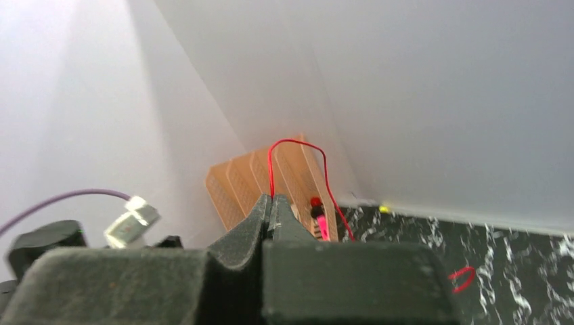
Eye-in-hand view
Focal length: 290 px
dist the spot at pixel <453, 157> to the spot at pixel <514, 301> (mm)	306
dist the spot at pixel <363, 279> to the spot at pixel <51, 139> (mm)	834
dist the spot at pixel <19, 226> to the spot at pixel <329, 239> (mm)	718
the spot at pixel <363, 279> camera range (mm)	31
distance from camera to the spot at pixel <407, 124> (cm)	67
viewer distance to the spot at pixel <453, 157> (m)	0.66
